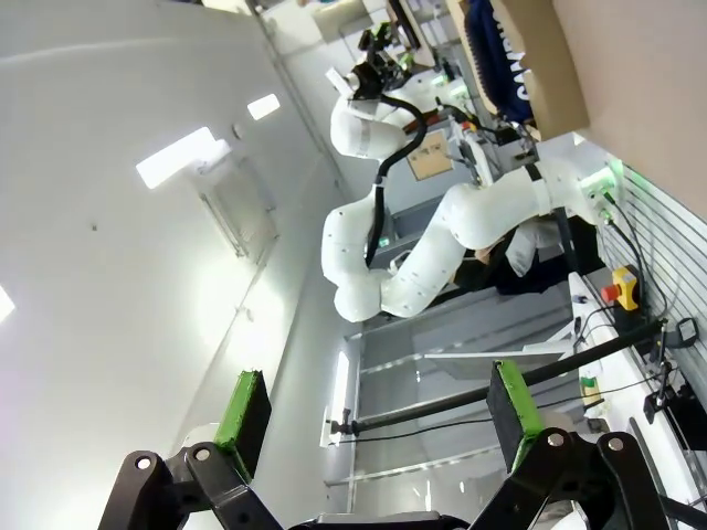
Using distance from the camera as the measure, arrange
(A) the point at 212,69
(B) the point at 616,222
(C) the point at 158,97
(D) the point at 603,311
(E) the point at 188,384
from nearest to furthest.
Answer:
(B) the point at 616,222, (D) the point at 603,311, (E) the point at 188,384, (C) the point at 158,97, (A) the point at 212,69

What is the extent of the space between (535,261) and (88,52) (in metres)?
3.395

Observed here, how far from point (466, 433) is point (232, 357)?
1.906 meters

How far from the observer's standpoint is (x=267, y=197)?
3.586 meters

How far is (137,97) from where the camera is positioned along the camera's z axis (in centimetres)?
228.5

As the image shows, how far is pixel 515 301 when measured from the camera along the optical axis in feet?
12.362

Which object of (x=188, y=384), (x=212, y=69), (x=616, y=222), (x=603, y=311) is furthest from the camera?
(x=212, y=69)

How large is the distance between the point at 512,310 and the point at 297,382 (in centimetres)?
214.0

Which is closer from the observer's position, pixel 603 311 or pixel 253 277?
pixel 603 311

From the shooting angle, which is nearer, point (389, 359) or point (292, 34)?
point (389, 359)

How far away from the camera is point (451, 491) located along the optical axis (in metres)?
2.612

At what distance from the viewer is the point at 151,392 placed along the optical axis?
1.759 metres

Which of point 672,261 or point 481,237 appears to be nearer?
point 672,261

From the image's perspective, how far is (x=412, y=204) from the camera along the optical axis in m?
5.079

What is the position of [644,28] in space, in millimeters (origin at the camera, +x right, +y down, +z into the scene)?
(268, -226, 249)

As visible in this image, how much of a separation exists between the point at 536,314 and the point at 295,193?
273.8 cm

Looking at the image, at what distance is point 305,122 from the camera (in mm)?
5436

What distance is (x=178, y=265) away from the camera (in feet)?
7.404

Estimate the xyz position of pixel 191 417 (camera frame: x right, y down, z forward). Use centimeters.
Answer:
(-85.8, 76.8, 191.8)

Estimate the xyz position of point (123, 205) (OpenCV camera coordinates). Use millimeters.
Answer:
(-1283, -371, 1966)

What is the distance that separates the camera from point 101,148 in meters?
1.898

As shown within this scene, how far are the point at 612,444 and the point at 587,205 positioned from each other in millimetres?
830

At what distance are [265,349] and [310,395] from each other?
62.1 cm
